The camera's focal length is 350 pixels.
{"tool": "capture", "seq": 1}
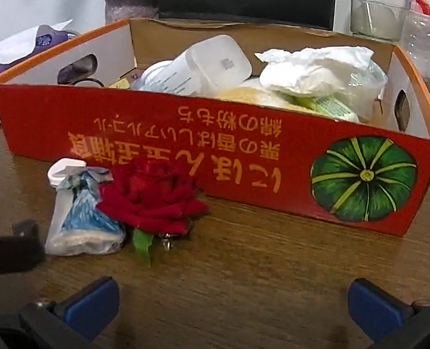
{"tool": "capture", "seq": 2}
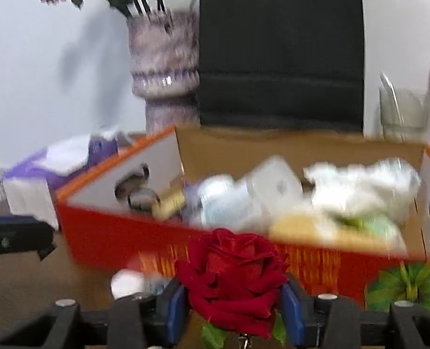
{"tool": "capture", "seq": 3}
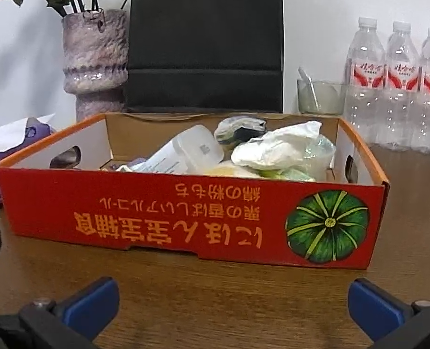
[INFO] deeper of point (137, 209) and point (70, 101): point (70, 101)
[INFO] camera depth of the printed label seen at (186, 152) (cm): 29.0
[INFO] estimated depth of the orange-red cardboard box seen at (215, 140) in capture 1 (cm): 20.1
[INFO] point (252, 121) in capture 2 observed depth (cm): 54.2
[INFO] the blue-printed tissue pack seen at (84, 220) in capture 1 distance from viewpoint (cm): 18.6
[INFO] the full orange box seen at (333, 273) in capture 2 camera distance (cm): 20.5
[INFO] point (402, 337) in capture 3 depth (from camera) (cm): 6.6
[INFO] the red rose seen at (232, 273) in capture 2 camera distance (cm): 12.6
